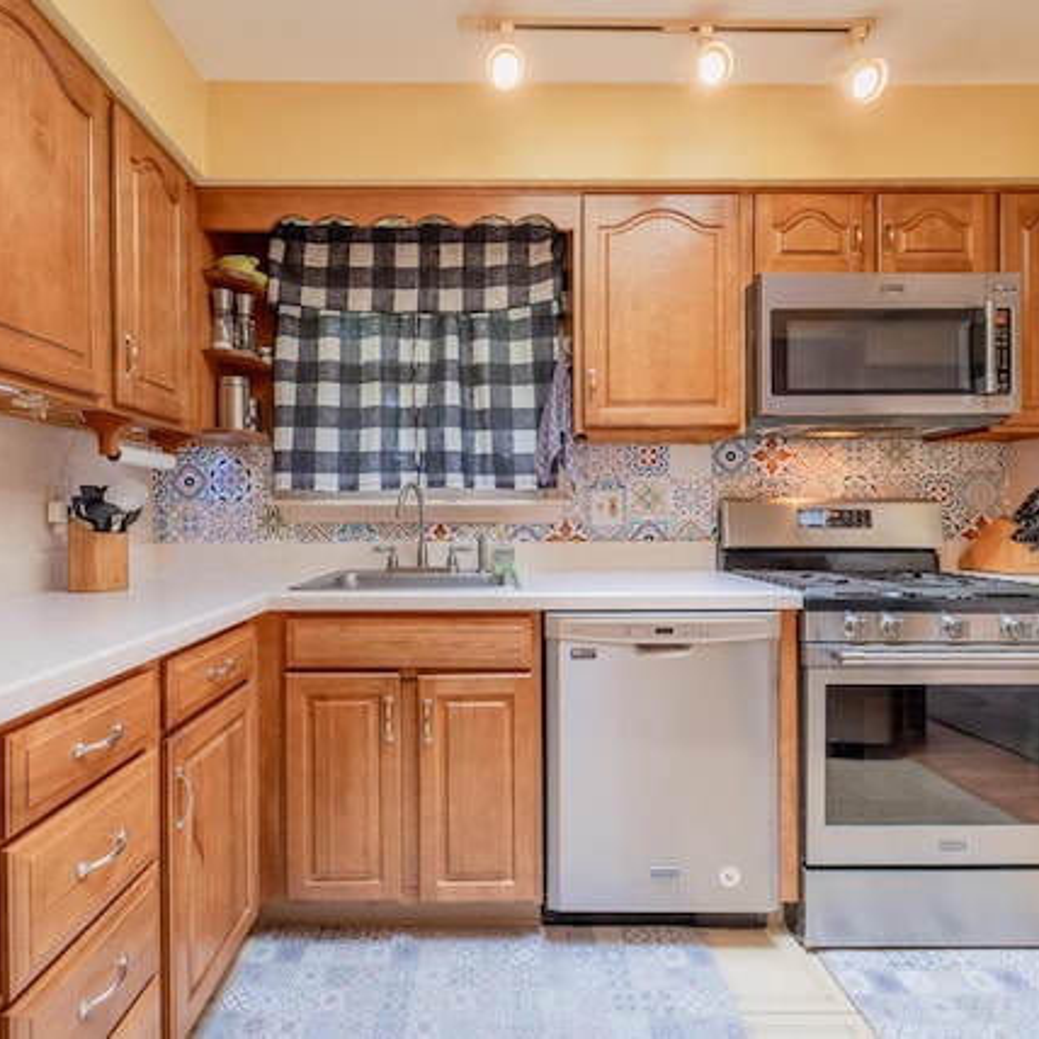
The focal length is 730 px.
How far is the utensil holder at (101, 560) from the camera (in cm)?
192.1
